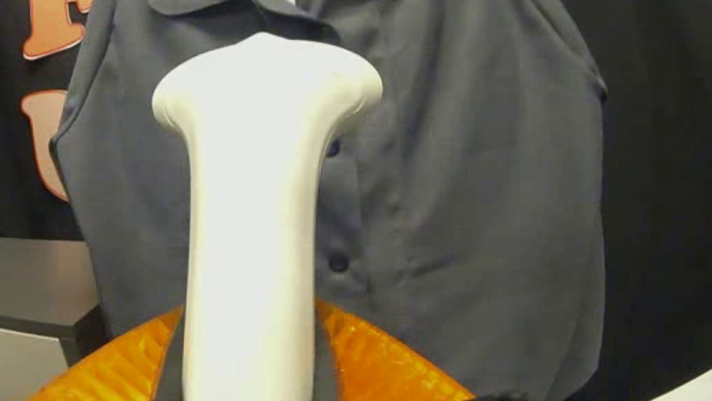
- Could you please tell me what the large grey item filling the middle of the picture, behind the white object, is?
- It is a grey buttoned garment that looks like a sleeveless shirt.
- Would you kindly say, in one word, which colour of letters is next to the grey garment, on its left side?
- Orange
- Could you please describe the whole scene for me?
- A white object with a wide, flared head, which looks like a handheld garment steamer, stands upright in front of a grey buttoned garment. Shiny orange material shows on both sides of its lower part. The background is dark, with orange-edged letters at the upper left and a grey surface below them.
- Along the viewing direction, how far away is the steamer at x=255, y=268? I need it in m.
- 0.114 metres.
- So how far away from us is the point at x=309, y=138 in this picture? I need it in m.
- 0.137 metres.
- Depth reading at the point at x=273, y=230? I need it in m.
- 0.120 metres.
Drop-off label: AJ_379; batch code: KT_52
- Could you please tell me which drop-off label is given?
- The drop-off label is AJ_379.
